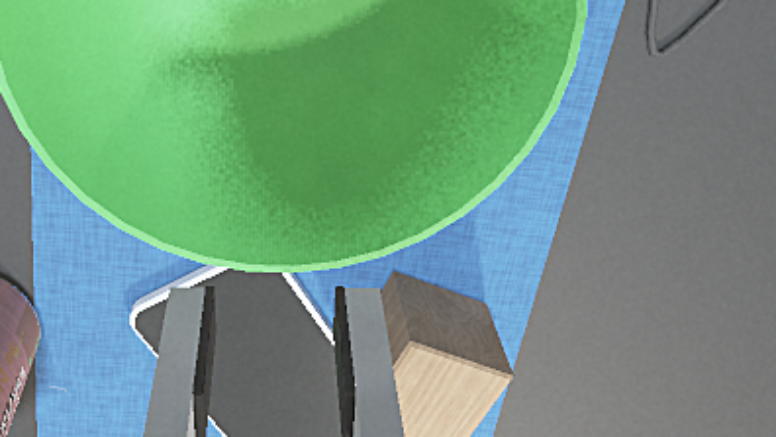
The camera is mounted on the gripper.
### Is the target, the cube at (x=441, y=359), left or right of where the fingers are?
Right

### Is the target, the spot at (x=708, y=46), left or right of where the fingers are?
Right

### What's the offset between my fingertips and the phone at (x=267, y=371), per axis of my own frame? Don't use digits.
Zero centimetres left, nineteen centimetres down, seventeen centimetres forward

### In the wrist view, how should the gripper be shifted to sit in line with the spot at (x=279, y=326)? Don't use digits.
Zero centimetres right, sixteen centimetres down

